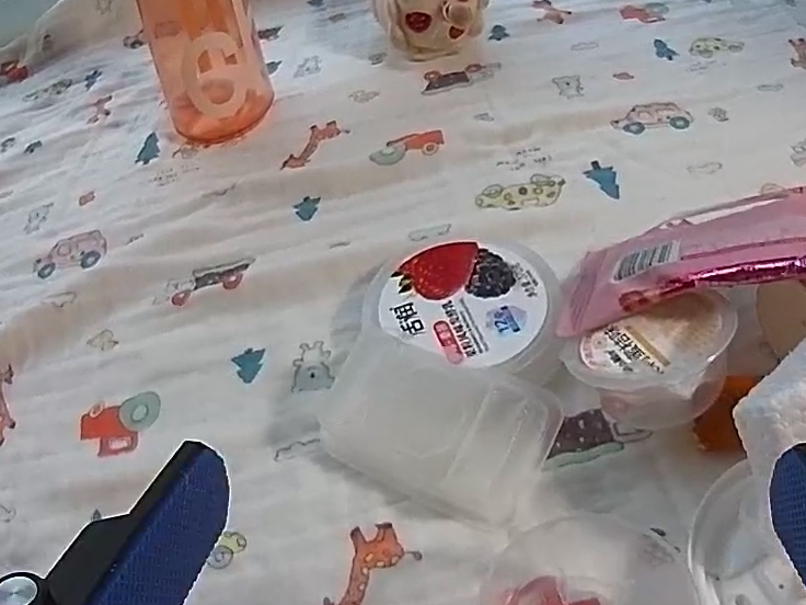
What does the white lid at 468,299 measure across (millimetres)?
85 mm
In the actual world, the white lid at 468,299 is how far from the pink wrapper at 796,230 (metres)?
0.143 m
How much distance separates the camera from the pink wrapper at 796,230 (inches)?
9.8 in
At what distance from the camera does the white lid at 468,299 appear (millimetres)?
298 mm
